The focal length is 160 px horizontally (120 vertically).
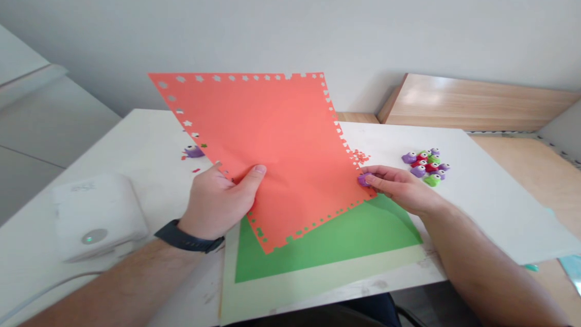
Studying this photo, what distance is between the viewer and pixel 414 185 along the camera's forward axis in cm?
19.6

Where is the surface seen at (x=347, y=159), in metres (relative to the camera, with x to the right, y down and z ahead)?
(0.105, -0.010, 0.282)

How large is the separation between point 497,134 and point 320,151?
73.40 inches

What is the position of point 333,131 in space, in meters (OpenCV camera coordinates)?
(0.077, -0.076, 0.277)

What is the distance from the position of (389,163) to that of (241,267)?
1.263ft

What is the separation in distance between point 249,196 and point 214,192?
38mm

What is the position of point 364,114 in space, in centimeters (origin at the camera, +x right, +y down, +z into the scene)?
(48.0, -42.8, 97.3)

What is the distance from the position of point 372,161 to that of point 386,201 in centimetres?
14.7

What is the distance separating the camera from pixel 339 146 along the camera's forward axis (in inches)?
11.12

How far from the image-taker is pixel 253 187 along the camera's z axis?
0.755 ft

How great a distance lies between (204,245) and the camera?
0.204 metres

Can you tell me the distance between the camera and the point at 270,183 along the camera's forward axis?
10.03 inches

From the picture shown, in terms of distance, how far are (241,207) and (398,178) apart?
237 mm

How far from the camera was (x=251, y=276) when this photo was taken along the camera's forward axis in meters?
0.229

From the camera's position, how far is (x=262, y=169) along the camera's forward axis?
256 millimetres

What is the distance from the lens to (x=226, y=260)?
0.247 metres

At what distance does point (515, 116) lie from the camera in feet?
3.051
